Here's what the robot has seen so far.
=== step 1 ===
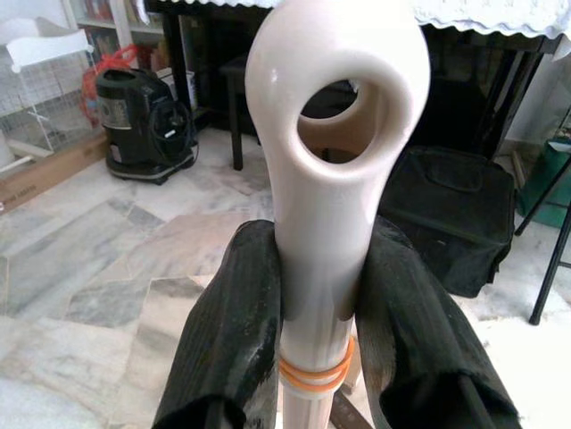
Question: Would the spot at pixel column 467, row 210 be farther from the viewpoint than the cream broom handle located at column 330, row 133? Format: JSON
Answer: {"estimate": true}

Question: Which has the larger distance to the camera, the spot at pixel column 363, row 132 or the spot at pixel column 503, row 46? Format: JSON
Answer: {"estimate": "spot at pixel column 503, row 46"}

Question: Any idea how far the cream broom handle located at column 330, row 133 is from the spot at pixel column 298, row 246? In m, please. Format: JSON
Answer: {"estimate_m": 0.023}

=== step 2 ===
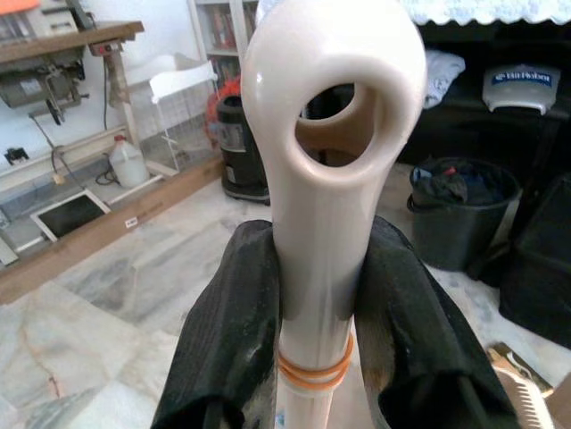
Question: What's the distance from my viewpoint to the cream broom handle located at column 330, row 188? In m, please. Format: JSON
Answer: {"estimate_m": 0.063}

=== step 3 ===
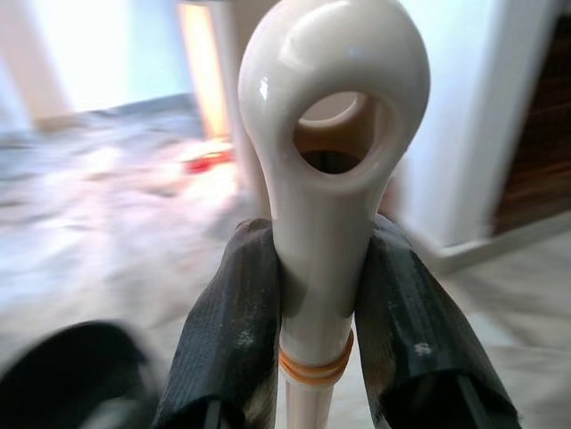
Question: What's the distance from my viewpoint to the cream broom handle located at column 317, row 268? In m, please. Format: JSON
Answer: {"estimate_m": 0.076}

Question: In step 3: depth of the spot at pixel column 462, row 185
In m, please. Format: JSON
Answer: {"estimate_m": 0.927}

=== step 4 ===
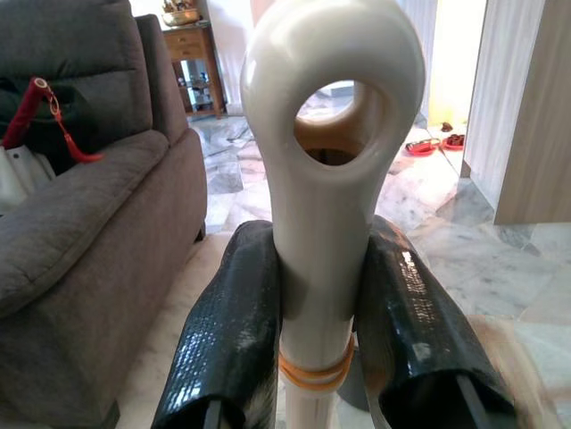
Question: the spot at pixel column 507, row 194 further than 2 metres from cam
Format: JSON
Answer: {"estimate": false}

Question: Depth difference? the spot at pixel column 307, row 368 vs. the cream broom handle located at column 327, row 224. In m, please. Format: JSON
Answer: {"estimate_m": 0.034}

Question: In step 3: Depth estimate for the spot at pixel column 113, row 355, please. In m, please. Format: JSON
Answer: {"estimate_m": 0.816}

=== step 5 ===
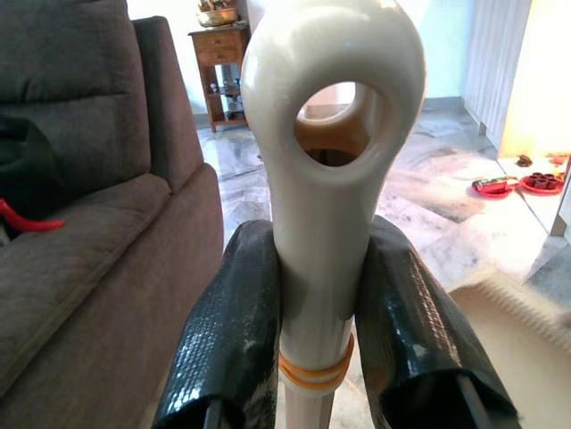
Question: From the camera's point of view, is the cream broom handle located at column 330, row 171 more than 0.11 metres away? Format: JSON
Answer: {"estimate": false}

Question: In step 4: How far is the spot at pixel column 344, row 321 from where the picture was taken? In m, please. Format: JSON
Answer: {"estimate_m": 0.091}

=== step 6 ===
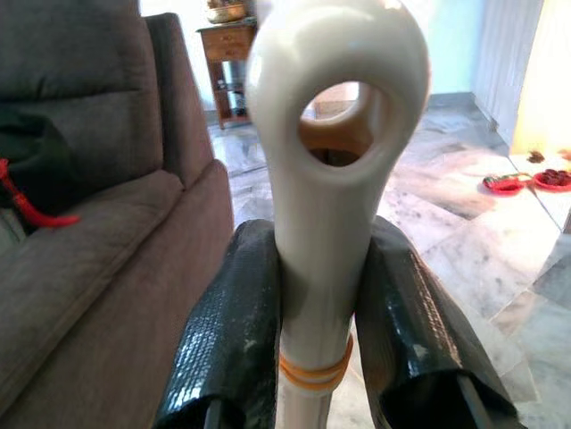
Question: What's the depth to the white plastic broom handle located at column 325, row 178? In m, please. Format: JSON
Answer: {"estimate_m": 0.063}

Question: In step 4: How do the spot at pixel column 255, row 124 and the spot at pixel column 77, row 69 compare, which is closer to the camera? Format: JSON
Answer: {"estimate": "spot at pixel column 255, row 124"}

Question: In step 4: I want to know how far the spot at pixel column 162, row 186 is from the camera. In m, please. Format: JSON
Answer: {"estimate_m": 0.999}

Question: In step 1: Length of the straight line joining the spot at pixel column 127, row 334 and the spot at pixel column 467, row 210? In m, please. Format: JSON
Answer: {"estimate_m": 0.953}

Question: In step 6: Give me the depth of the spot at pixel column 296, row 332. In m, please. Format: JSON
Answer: {"estimate_m": 0.094}

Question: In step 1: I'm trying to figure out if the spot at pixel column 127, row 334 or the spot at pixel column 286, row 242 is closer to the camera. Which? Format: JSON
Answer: {"estimate": "spot at pixel column 286, row 242"}

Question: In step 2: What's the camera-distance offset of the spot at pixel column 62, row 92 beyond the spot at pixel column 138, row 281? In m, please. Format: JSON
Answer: {"estimate_m": 0.207}

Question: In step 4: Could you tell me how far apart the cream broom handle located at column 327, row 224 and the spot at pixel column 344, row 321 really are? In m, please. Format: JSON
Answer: {"estimate_m": 0.034}

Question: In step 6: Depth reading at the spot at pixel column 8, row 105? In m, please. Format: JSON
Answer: {"estimate_m": 0.827}

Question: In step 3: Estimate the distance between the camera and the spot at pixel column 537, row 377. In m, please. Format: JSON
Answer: {"estimate_m": 0.820}

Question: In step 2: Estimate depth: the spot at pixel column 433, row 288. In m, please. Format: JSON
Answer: {"estimate_m": 0.067}

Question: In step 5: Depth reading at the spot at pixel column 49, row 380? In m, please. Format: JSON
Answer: {"estimate_m": 0.493}

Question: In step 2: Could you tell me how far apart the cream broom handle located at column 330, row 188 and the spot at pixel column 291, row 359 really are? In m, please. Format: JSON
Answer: {"estimate_m": 0.062}

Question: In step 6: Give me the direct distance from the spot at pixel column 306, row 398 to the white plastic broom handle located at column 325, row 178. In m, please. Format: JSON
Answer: {"estimate_m": 0.084}

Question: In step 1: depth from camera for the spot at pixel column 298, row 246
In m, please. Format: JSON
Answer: {"estimate_m": 0.073}

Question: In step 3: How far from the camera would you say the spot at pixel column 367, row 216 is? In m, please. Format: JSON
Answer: {"estimate_m": 0.071}

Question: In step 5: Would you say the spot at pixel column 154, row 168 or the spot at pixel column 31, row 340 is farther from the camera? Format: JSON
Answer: {"estimate": "spot at pixel column 154, row 168"}

